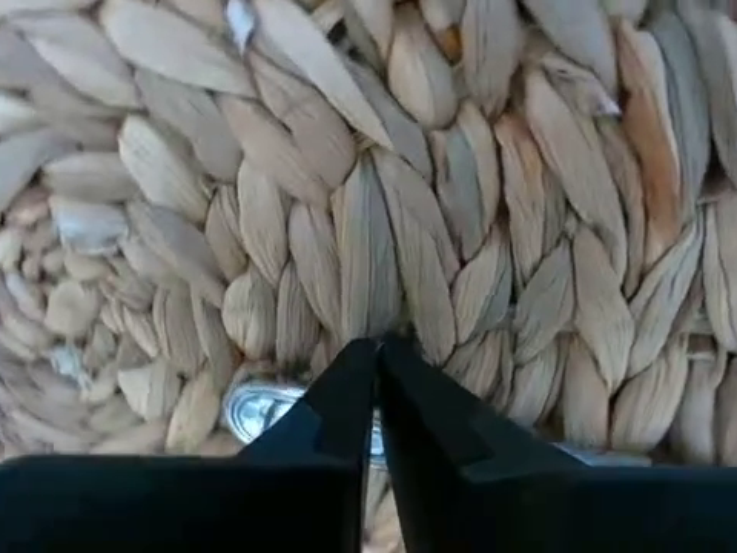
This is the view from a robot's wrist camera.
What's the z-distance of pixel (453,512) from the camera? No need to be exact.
61 mm

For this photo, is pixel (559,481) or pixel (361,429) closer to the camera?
pixel (559,481)

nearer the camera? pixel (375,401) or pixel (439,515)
pixel (439,515)

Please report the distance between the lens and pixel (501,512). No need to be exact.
49 mm

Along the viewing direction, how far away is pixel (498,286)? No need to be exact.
130 mm

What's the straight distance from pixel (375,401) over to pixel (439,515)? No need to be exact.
29 mm

